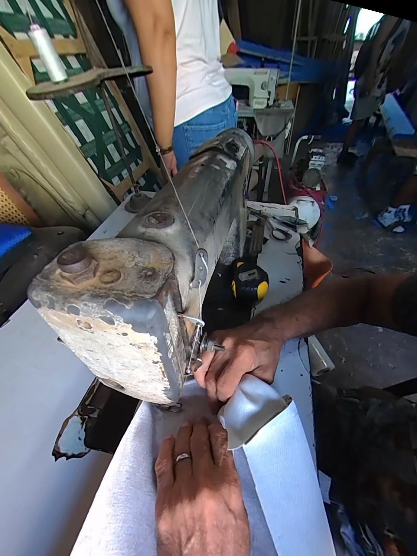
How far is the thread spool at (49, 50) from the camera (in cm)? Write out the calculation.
Edges: (33, 23), (61, 81)
Real span ≈ 10.7 cm
Span in pixels = sqrt((61 - 33)^2 + (81 - 23)^2) = 64 px
Focal length ≈ 220 px
Distance = focal length * real span / span in pixels = 220 * 10.7 / 64 = 36.8 cm
